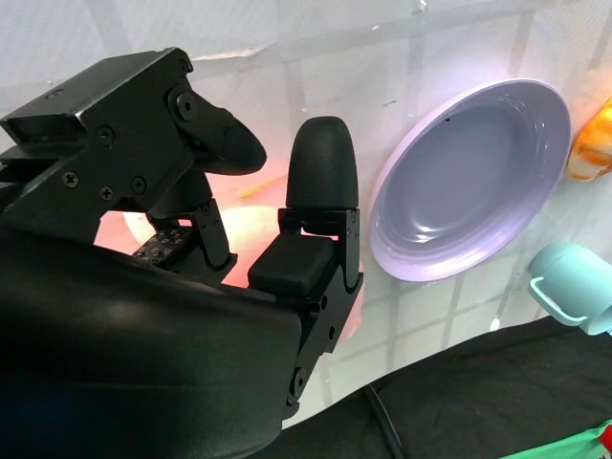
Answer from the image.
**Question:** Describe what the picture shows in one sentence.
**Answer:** A black robotic gripper is over a pale, shiny surface with a light purple bowl, a light blue cup and a partly visible orange and white object.

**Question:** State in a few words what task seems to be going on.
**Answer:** Unclear, possibly tabletop pick-and-place

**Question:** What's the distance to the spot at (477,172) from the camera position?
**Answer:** From the viewpoint of this photo, the spot at (477,172) is 33.6 cm away.

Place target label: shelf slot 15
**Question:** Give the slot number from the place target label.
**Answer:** Slot 15

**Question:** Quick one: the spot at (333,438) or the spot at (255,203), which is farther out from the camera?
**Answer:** Depth comparison of the spot at (255,203) and the spot at (333,438): the farther is the spot at (333,438).

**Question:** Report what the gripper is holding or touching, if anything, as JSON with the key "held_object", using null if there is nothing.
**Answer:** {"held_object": null}

